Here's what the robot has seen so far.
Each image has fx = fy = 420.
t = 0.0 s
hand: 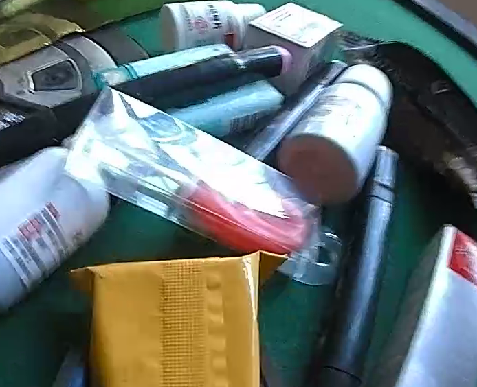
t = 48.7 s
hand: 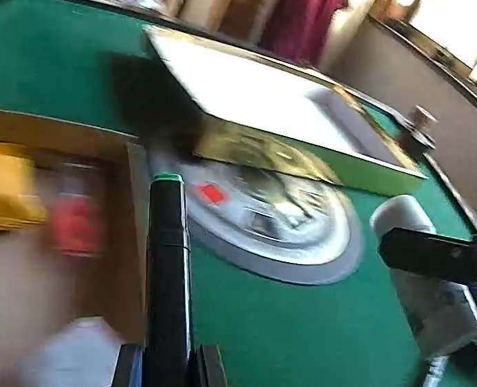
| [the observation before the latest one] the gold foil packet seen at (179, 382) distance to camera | 8.6cm |
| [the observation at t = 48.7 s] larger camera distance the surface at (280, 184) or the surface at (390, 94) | the surface at (390, 94) |
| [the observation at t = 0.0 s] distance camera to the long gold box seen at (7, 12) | 19.4cm |
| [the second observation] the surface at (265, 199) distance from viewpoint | 36.2cm |
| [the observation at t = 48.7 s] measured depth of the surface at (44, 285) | 19.8cm |
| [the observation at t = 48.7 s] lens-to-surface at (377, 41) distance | 191.2cm |
